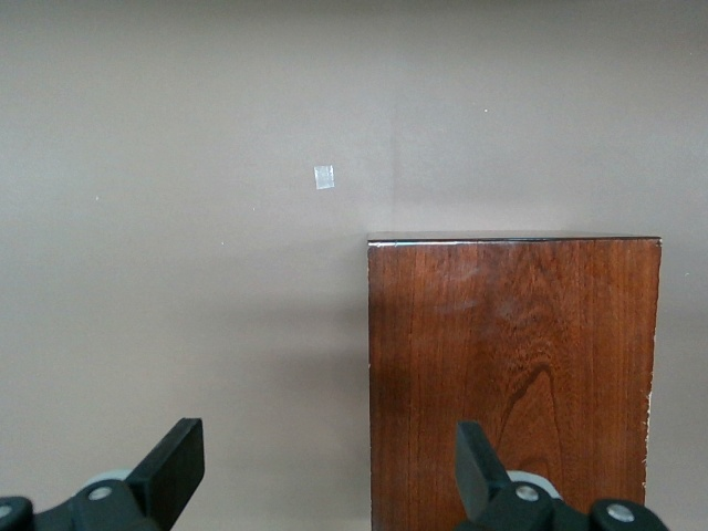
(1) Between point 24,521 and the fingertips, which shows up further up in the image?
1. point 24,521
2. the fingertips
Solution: 2
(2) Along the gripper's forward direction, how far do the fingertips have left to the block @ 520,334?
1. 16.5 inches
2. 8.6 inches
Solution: 2
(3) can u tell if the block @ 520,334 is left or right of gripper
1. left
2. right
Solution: 2
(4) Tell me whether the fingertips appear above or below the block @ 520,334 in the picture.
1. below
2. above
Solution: 1
